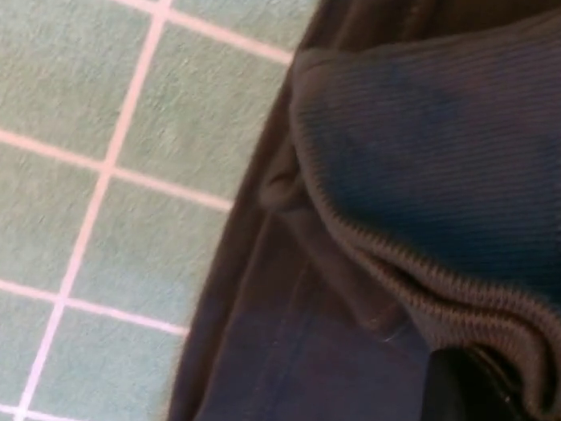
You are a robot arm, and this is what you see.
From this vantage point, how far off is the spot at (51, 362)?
~19.2 cm.

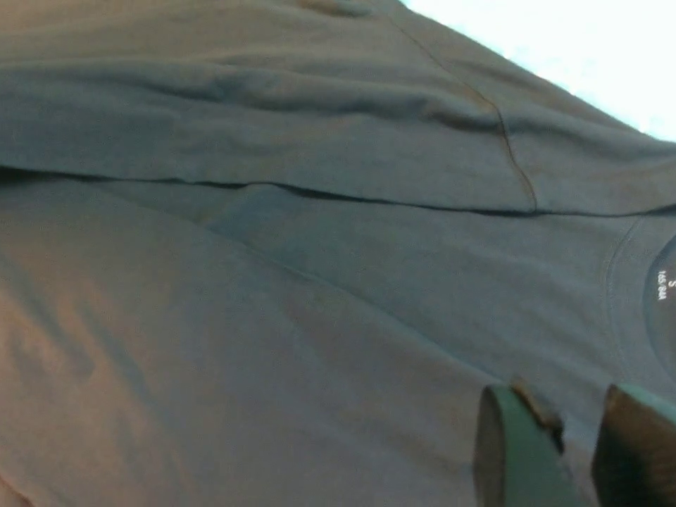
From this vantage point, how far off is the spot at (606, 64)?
~46.3 cm.

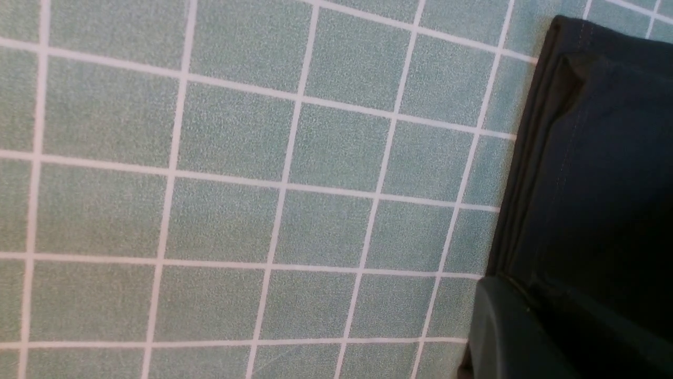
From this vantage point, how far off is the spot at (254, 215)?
~21.2 cm.

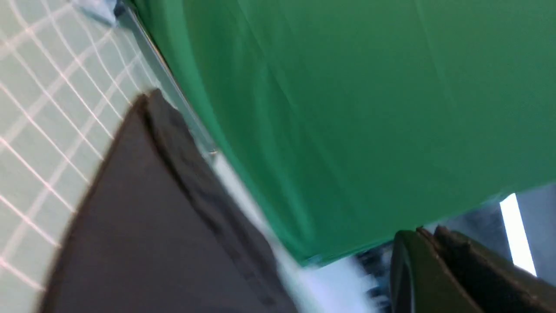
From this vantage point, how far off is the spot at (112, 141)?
~44.0 cm.

